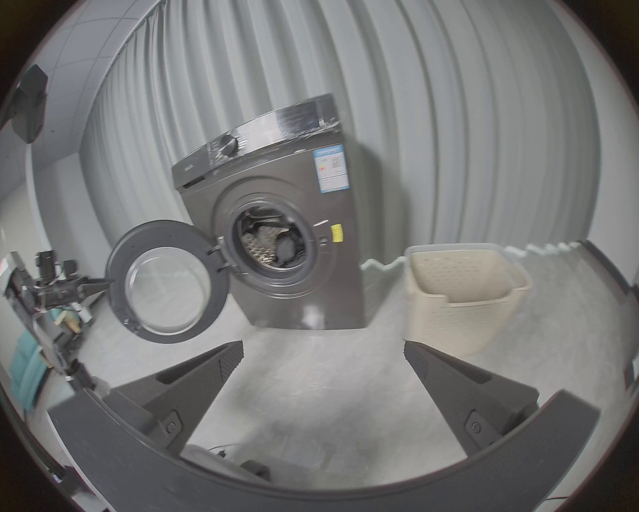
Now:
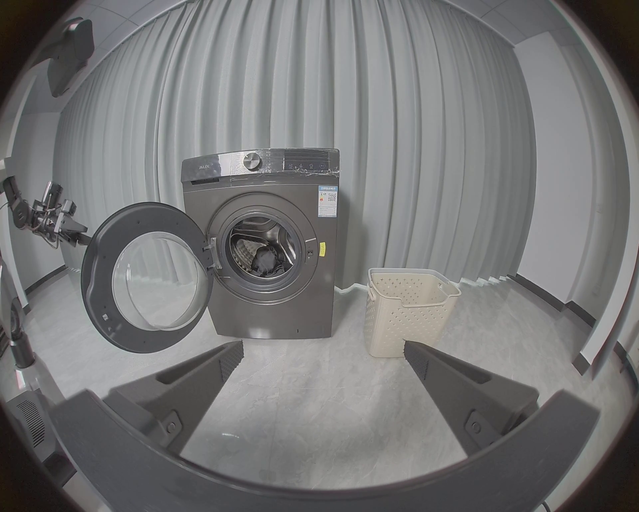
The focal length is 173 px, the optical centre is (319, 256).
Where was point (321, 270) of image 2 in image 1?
[342, 256]
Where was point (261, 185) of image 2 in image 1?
[248, 169]
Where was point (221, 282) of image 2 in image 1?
[240, 279]
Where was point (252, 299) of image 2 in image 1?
[273, 293]
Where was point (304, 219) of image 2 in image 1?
[307, 198]
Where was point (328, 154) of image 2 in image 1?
[316, 104]
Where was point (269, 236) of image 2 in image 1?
[288, 219]
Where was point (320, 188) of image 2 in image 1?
[317, 154]
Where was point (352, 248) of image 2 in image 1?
[392, 217]
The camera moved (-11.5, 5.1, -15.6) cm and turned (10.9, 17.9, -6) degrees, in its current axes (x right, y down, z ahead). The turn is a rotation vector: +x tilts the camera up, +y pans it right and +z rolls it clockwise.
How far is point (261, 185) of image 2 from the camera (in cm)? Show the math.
Same point in image 1: (248, 169)
Lens distortion: too large to triangulate
Estimated depth ~ 55.4 cm
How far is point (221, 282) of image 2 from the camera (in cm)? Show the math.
Same point in image 1: (240, 279)
Lens distortion: too large to triangulate
Estimated depth ~ 67.8 cm
